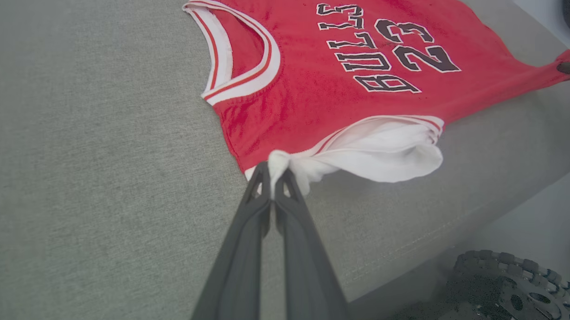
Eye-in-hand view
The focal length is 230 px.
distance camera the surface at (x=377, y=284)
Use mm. 184
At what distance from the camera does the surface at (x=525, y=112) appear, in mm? 279
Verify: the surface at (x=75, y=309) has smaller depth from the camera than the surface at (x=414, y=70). yes
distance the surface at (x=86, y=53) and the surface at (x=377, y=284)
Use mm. 338
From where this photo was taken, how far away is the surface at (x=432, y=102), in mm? 244
